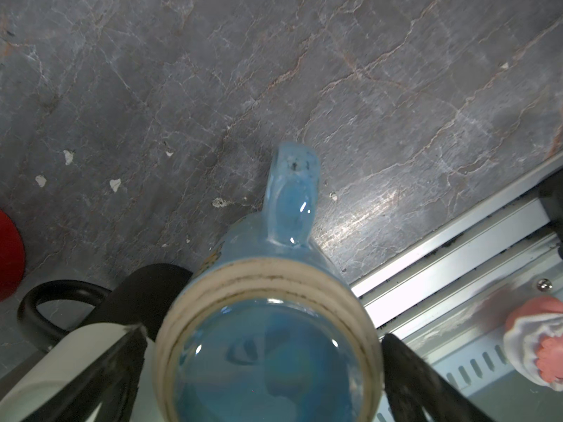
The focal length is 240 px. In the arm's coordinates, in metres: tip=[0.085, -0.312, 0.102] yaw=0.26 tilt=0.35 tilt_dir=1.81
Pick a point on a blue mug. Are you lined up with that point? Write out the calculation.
Blue mug: at (284, 314)
Spot straight below the gripper: (258, 344)
Gap right in the image ≈ 0.008 m
Gap up in the image ≈ 0.021 m
Image right, in the arm's axes = (cos(yaw), sin(yaw)) = (cos(0.26), sin(0.26)) = (0.966, 0.257)
Image up, in the arm's axes = (-sin(yaw), cos(yaw)) = (-0.257, 0.966)
Move = gap right × image right + gap up × image up = 0.008 × (0.966, 0.257) + 0.021 × (-0.257, 0.966) = (0.002, 0.022) m
Target = tip + move = (0.085, -0.312) + (0.002, 0.022) = (0.087, -0.290) m
Length of the move = √(0.002² + 0.022²) = 0.022 m
Lined up (within 0.02 m)? 0.022 ≥ 0.02, so no
